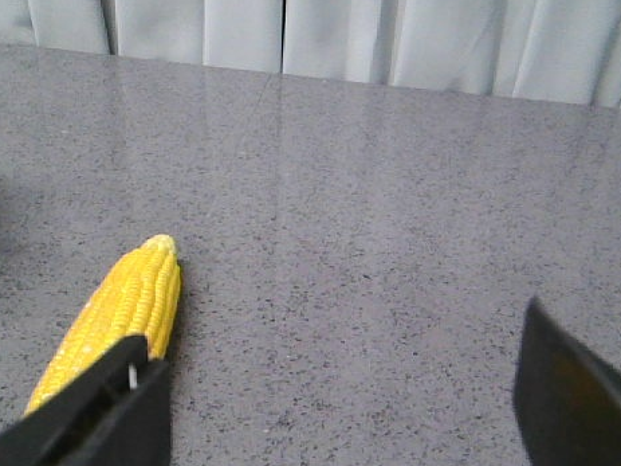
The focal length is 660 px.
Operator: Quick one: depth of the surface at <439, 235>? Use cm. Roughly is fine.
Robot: 50 cm
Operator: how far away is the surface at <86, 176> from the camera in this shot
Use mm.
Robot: 536 mm
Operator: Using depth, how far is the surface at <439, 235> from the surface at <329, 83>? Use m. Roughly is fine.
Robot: 0.30 m
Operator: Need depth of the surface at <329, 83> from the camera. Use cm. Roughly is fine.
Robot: 74 cm
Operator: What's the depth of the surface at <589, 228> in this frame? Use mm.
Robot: 524 mm
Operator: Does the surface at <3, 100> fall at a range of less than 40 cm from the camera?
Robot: nope
